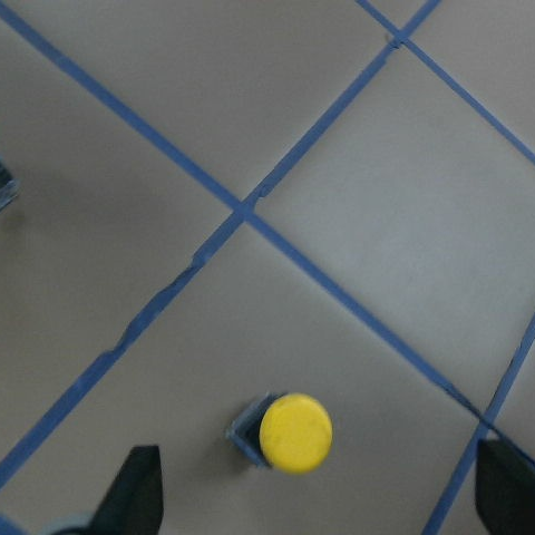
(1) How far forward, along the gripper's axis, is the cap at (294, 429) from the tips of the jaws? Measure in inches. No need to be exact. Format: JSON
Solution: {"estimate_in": 4}
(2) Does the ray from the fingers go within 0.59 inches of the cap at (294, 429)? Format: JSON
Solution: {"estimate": false}
